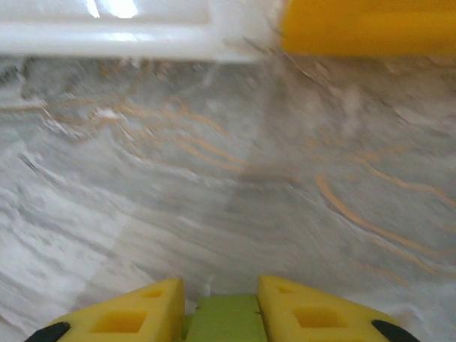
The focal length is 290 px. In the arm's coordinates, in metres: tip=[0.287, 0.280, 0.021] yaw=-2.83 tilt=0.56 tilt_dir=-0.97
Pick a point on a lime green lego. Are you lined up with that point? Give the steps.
Lime green lego: pixel (228, 331)
Where the gripper would land: (220, 291)
Gap right in the image ~ 0.005 m
Gap up in the image ~ -0.003 m
Image right, in the arm's axes = (cos(yaw), sin(yaw)) = (cos(-2.83), sin(-2.83)) = (-0.952, -0.307)
Image up, in the arm's axes = (-sin(yaw), cos(yaw)) = (0.307, -0.952)
Move = gap right * image right + gap up * image up = 0.005 * (-0.952, -0.307) + (-0.003) * (0.307, -0.952) = (-0.006, 0.001) m
Target = tip + move = (0.287, 0.280) + (-0.006, 0.001) = (0.281, 0.281) m
Length of the move = sqrt((-0.006)**2 + 0.001**2) = 0.006 m
Lined up (within 0.02 m)? 0.006 < 0.02, so yes
